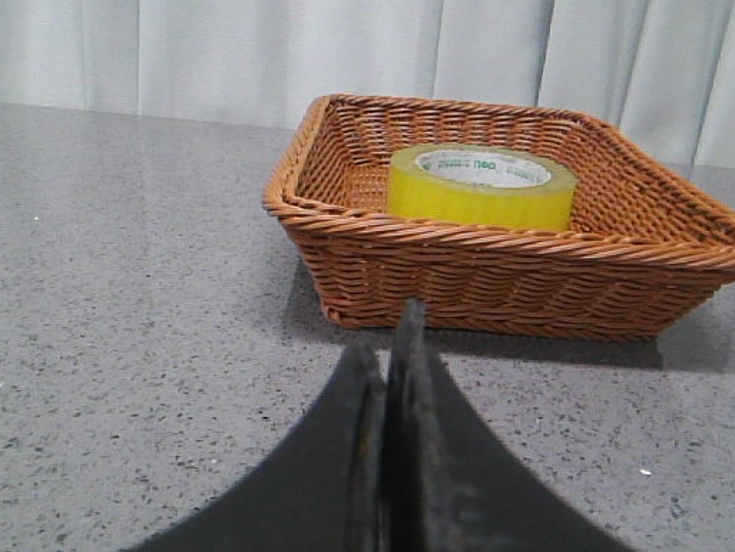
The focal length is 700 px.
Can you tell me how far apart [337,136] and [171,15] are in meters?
0.28

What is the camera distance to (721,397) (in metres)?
0.32

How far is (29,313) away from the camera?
1.146ft

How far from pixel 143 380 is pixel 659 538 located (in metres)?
0.21

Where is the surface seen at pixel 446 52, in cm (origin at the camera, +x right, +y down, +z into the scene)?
(8.4, -23.8, 73.4)

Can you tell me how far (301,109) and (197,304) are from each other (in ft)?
1.47

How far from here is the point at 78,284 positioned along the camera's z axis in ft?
1.25

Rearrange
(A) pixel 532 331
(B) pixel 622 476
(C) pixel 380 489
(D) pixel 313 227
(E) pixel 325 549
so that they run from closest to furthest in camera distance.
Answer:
(E) pixel 325 549
(C) pixel 380 489
(B) pixel 622 476
(D) pixel 313 227
(A) pixel 532 331

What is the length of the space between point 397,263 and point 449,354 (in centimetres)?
5.5

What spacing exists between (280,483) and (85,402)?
0.23m

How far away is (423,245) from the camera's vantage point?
30.6 cm

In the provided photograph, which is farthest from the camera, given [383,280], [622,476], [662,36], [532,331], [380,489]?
[662,36]

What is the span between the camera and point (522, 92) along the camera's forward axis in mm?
755

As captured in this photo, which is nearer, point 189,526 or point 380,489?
point 189,526

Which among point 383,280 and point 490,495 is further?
point 383,280

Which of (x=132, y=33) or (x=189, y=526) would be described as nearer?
(x=189, y=526)

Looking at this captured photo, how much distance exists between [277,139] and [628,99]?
0.39 m

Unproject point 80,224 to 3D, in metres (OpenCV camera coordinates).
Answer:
(-0.185, -0.034, 0.464)

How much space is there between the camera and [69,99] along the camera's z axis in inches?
30.24

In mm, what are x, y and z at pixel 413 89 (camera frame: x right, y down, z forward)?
(50, -203, 755)

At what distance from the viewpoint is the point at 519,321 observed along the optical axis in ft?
1.15

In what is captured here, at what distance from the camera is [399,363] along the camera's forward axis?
11.5 cm

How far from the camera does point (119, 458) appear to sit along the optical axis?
0.26 m
